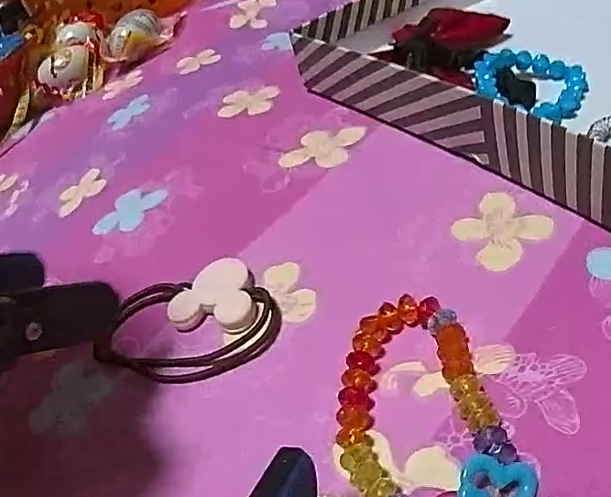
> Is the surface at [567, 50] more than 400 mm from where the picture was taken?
no
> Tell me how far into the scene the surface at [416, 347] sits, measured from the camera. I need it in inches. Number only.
6.8
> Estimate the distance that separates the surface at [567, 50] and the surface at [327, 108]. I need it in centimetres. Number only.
13.9
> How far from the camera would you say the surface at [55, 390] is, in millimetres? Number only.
215
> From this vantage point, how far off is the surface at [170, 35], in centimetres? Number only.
47.5
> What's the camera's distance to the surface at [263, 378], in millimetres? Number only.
185
